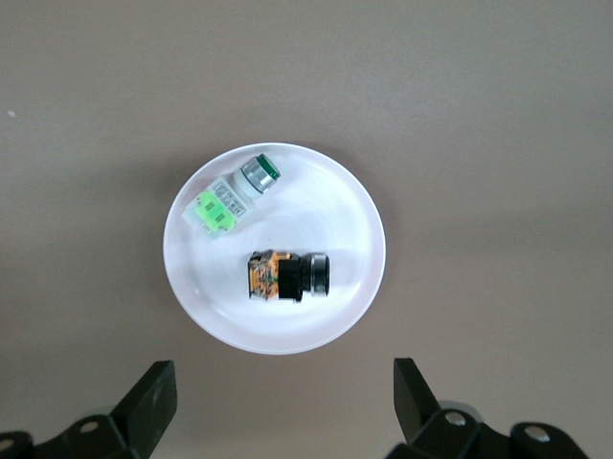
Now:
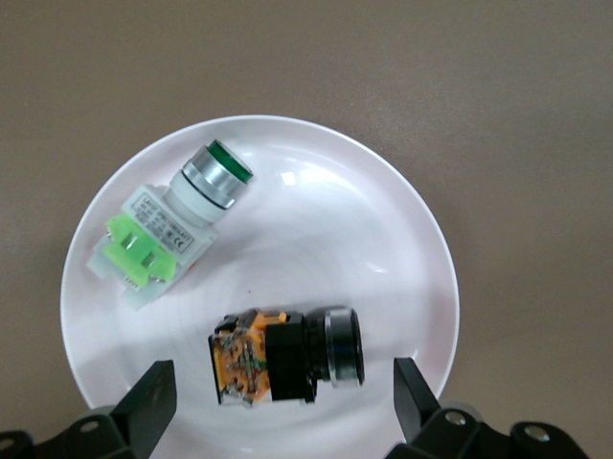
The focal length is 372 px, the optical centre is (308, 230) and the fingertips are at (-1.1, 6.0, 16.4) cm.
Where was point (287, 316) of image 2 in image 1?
[290, 256]
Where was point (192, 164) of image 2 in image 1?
[247, 167]
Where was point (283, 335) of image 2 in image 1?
[288, 265]
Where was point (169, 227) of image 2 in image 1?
[233, 201]
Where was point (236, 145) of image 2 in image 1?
[272, 155]
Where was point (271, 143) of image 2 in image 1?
[292, 157]
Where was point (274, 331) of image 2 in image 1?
[283, 263]
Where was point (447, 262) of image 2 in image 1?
[382, 236]
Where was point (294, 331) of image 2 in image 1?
[294, 264]
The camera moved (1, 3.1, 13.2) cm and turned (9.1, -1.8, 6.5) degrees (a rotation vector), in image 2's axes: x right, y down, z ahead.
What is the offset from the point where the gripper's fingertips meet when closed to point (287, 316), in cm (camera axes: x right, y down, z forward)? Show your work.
Same point in image 1: (290, 256)
Lens distortion: small
With the camera's turn undone = (290, 256) rotated by (-9.1, 1.8, -6.5) degrees = (308, 318)
Parallax in x = 308 - 287 = 21 px
Pixels from centre = 308 - 308 = 0 px
Depth = (focal length * move right - pixels from centre * move ahead) / parallax = (372 * 1 - 0 * 13.2) / 21 = (372 - 0) / 21 = 372 / 21 = 17.7 cm
Right of the camera = (x - centre x) * depth / focal length = (287 - 308) * 17.7 / 372 = -1.0 cm
Down from the camera = (y - centre y) * depth / focal length = (316 - 230) * 17.7 / 372 = 4.1 cm
Offset = (right, down, depth) - fingertips = (-1.0, 4.1, 17.7) - (-1.1, 6.0, 16.4) = (0.1, -1.9, 1.3) cm
If I closed now, would that point be between the fingertips? no
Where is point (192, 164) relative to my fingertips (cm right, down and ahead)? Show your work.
Same point in image 1: (247, 167)
Lens distortion: small
With the camera's turn undone = (247, 167) rotated by (-9.1, 1.8, -6.5) degrees = (256, 233)
Parallax in y = 233 - 164 = 69 px
Pixels from centre = 233 - 230 = 3 px
Depth = (focal length * move down - pixels from centre * move ahead) / parallax = (372 * 3.1 - 3 * 13.2) / 69 = (1153.2 - 39.6) / 69 = 1113.6 / 69 = 16.1 cm
Right of the camera = (x - centre x) * depth / focal length = (192 - 308) * 16.1 / 372 = -5.0 cm
Down from the camera = (y - centre y) * depth / focal length = (164 - 230) * 16.1 / 372 = -2.9 cm
Offset = (right, down, depth) - fingertips = (-5.0, -2.9, 16.1) - (-1.1, 6.0, 16.4) = (-3.9, -8.9, -0.3) cm
If I closed now, would that point be between the fingertips? no
